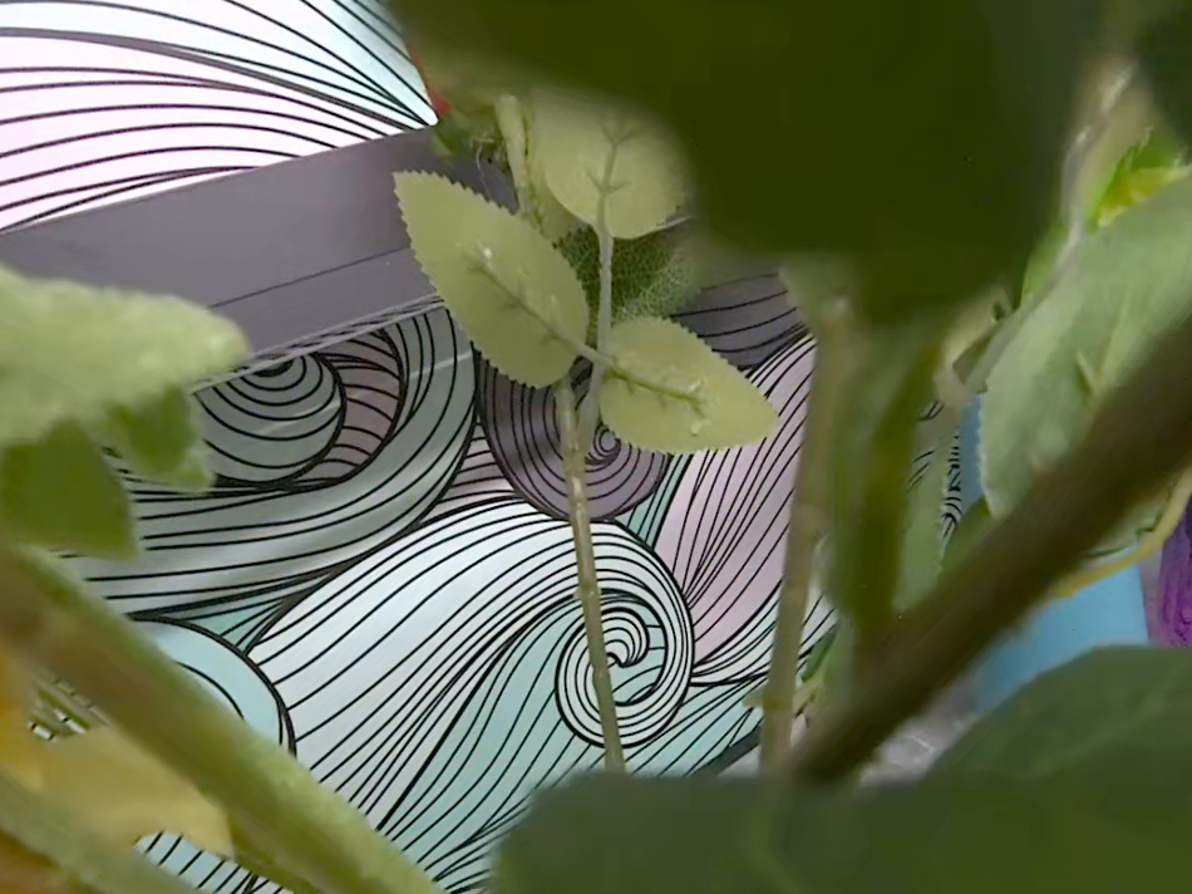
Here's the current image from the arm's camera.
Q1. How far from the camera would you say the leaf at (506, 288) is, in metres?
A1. ~0.197 m

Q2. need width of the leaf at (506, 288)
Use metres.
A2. ~0.026 m

